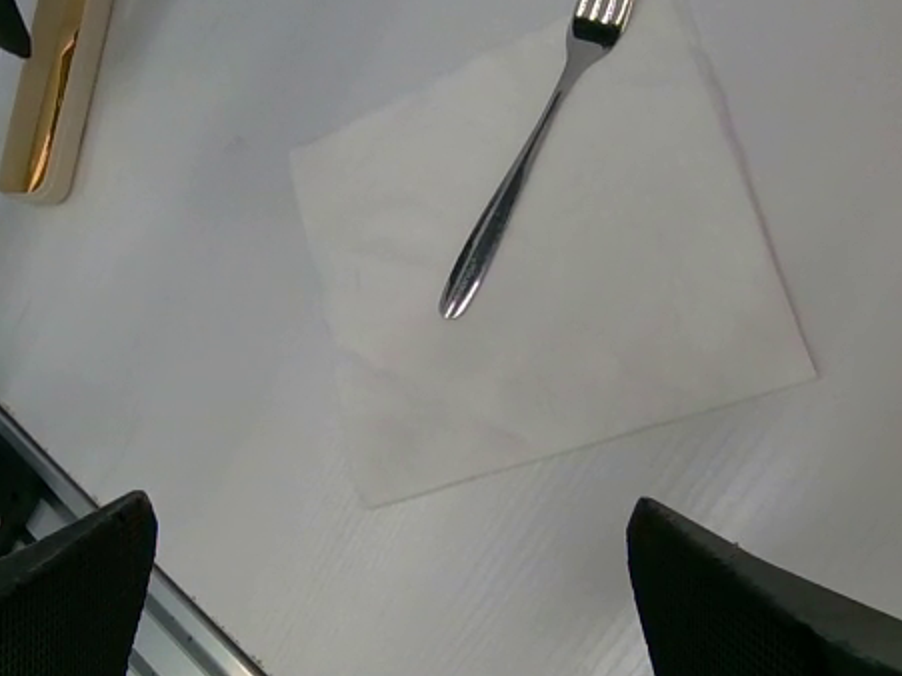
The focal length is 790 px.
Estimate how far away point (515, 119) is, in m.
0.36
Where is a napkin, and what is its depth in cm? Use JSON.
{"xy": [629, 311], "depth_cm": 32.9}
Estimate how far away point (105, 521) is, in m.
0.13
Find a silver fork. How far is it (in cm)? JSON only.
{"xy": [607, 1], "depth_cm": 35.2}
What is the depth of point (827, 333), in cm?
29.4
